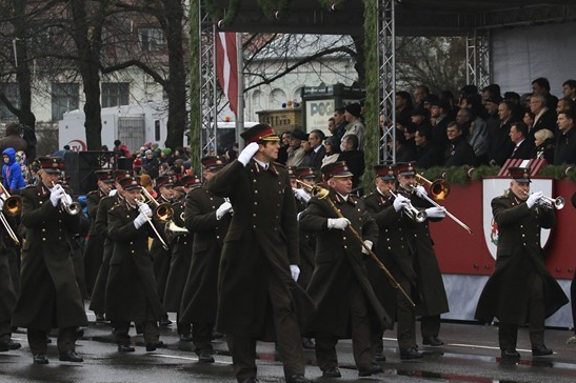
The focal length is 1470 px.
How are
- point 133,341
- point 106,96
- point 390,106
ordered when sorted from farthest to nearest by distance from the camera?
point 106,96, point 390,106, point 133,341

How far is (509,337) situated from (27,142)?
18.4m

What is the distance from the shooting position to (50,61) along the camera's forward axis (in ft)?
122

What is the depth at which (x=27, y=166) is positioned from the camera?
2620 cm

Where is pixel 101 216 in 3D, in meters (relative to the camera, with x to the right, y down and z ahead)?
(-2.17, 0.29, 17.07)

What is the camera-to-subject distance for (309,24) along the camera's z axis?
25.4 meters

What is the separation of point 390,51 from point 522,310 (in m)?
6.24

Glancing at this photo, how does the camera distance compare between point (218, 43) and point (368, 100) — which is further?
point (218, 43)

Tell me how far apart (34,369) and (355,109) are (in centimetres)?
1082

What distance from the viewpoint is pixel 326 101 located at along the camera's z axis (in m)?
29.6

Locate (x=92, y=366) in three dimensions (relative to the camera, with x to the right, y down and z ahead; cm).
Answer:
(-191, 171, 1427)

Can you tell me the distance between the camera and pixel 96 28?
114 ft

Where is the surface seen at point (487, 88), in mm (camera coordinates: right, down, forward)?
(3110, -1604, 22973)

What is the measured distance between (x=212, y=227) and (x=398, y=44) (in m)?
31.1

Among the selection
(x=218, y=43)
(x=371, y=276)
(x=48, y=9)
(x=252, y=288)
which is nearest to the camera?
(x=252, y=288)

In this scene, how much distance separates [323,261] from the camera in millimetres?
13573

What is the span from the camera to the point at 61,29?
35.8 m

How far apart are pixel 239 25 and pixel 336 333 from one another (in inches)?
458

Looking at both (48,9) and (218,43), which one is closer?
(218,43)

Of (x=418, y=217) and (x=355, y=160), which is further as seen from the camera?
(x=355, y=160)

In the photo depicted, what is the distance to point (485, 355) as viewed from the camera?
51.0 ft

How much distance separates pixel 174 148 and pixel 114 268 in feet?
51.8

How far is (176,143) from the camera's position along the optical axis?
114 ft
